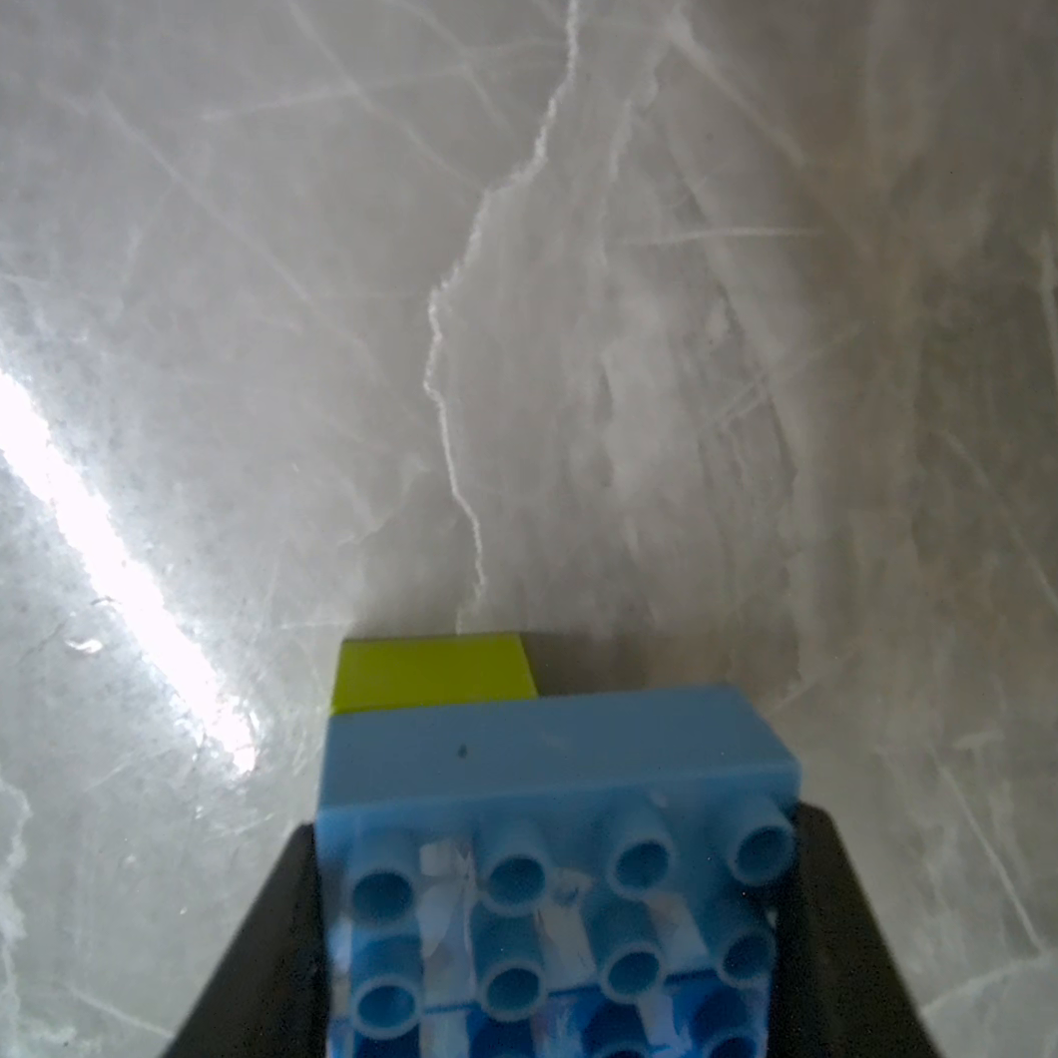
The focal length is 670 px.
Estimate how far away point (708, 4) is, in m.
0.097
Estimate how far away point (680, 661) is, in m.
0.126
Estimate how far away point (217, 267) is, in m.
0.099
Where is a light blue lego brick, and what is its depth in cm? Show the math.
Location: (564, 843)
Endpoints: (322, 884), (773, 884)
Span in pixels = 773 − 322 = 451 px
True span ≈ 5.6 cm
Distance = focal length × true span / span in pixels = 670 × 5.6 / 451 = 8.3 cm
